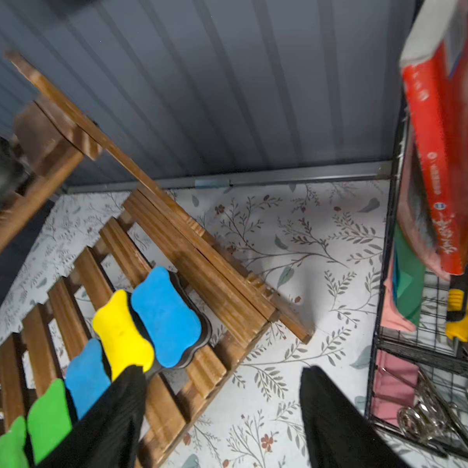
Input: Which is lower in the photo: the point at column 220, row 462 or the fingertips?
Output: The point at column 220, row 462.
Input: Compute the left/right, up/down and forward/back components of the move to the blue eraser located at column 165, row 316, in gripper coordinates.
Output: Left 1.8 inches, down 2.1 inches, forward 3.3 inches.
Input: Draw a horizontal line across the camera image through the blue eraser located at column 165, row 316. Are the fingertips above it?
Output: No.
